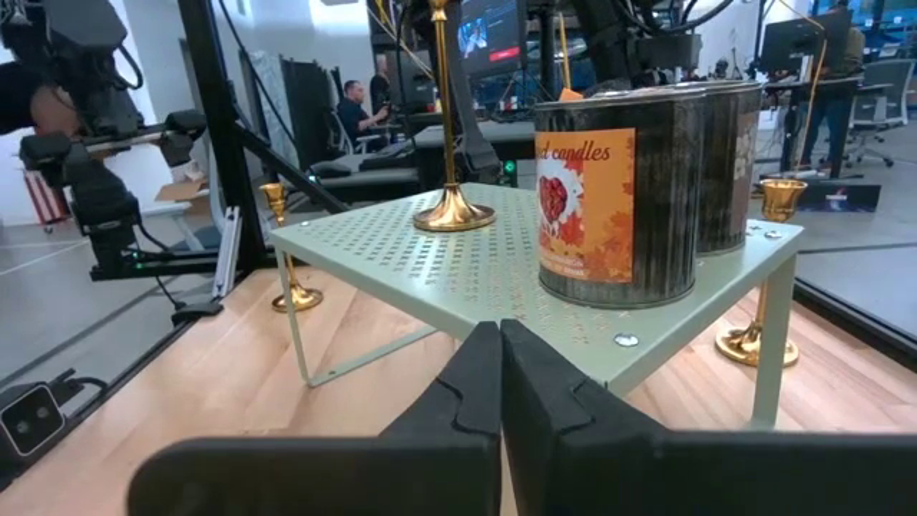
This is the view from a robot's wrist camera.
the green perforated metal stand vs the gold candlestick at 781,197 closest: green perforated metal stand
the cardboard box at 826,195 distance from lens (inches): 141.7
